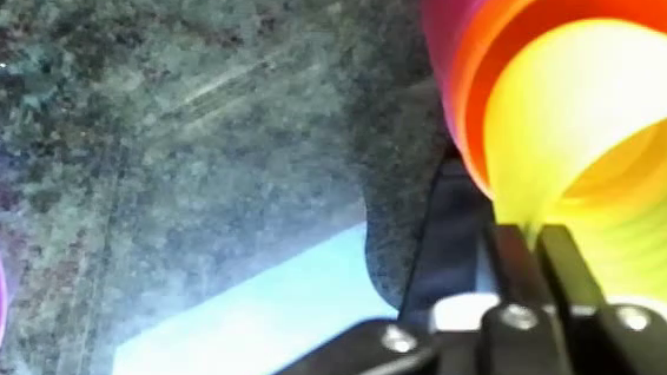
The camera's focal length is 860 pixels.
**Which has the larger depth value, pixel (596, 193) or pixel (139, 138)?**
pixel (139, 138)

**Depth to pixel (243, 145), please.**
33 cm

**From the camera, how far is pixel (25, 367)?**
37 cm

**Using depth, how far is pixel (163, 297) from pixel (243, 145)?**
8 cm

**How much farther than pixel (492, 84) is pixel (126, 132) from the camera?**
10 cm

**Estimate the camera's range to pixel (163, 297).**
37 cm

